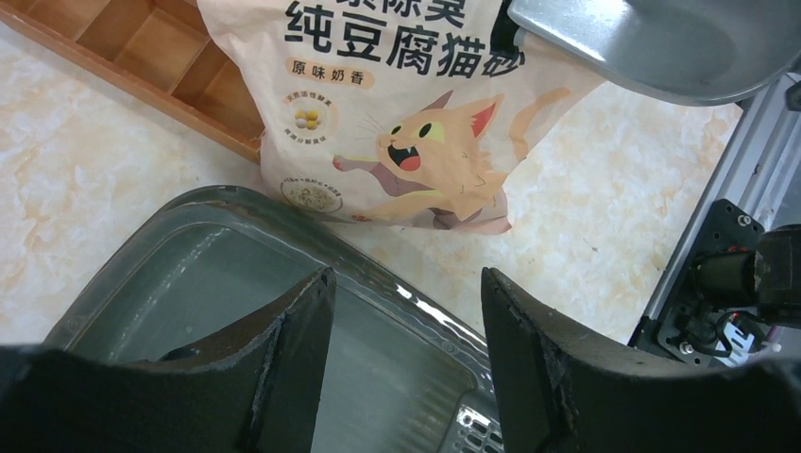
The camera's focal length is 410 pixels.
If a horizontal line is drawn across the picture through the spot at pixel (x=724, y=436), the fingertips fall above it.
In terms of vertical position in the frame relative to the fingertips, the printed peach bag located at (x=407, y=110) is further up.
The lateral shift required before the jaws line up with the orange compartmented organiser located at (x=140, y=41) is 10.1 in to the left.
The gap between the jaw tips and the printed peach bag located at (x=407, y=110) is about 5.3 in.
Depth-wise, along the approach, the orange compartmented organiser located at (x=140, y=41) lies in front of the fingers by 11.9 in.
